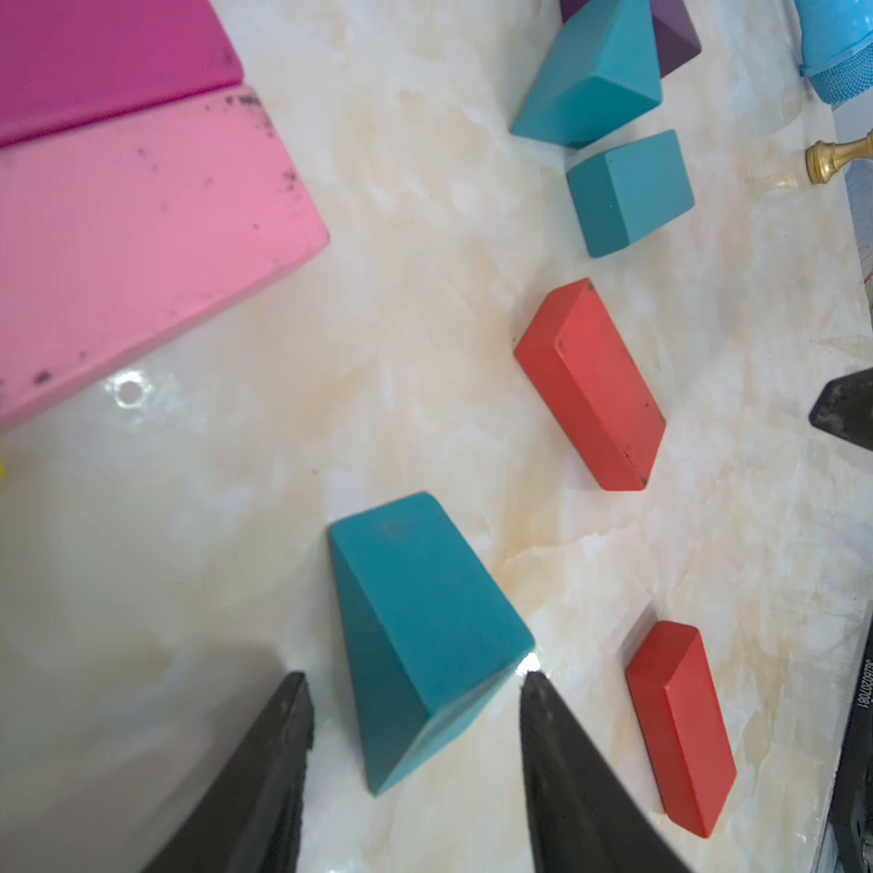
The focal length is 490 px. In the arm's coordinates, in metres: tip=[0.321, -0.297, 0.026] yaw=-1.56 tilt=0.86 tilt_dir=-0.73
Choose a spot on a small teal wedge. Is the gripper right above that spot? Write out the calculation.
Small teal wedge: at (422, 620)
Where the gripper would land: (418, 702)
Error right in the picture: about -0.001 m
Error up in the picture: about 0.015 m
Picture right, in the arm's axes = (cos(yaw), sin(yaw)) = (cos(-1.56), sin(-1.56)) = (0.011, -1.000)
Picture up, in the arm's axes = (-sin(yaw), cos(yaw)) = (1.000, 0.011)
Move = error right * picture right + error up * picture up = -0.001 * (0.011, -1.000) + 0.015 * (1.000, 0.011) = (0.015, 0.001) m
Target = tip + move = (0.321, -0.297) + (0.015, 0.001) = (0.336, -0.296) m
Length of the move = sqrt(0.015^2 + 0.001^2) = 0.015 m
Lined up (within 0.02 m)? 0.015 < 0.02, so yes
